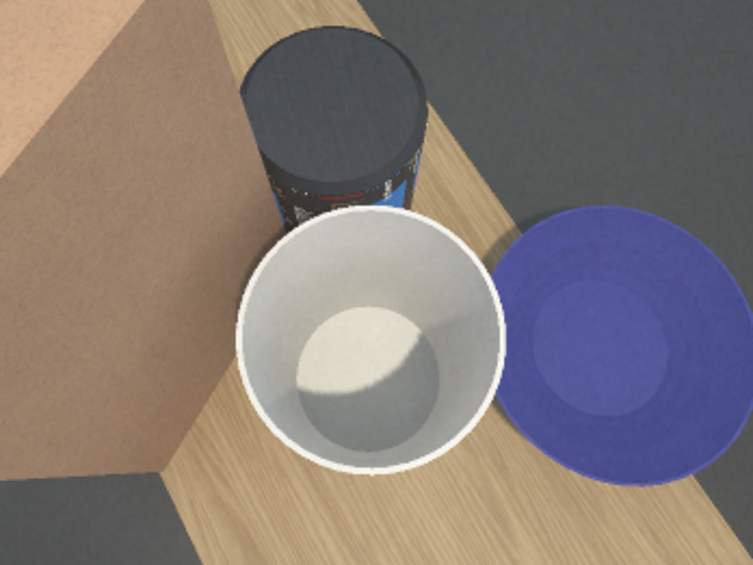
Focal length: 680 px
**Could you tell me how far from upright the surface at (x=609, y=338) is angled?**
90 degrees.

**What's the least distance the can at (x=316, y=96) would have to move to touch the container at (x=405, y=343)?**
0.5 in.

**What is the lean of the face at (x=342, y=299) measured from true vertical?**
4 degrees.

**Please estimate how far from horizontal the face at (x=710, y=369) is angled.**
42 degrees.

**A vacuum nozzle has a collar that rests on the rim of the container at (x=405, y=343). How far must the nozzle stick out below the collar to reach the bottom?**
4.8 in.

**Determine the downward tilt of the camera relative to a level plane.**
76 degrees.

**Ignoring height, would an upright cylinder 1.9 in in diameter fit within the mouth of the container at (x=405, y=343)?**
Yep.

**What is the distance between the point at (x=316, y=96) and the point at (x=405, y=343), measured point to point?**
5.4 in.

